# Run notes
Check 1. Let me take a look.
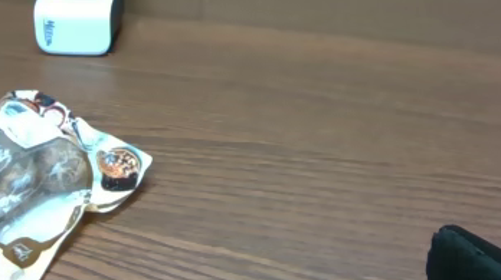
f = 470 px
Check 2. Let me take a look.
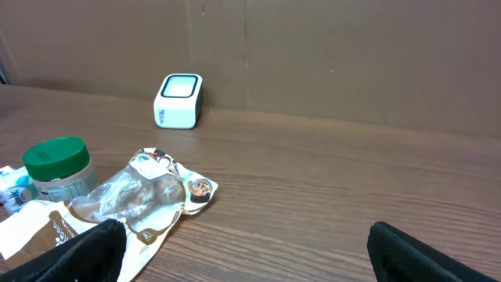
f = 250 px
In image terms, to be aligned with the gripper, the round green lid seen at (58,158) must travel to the right.
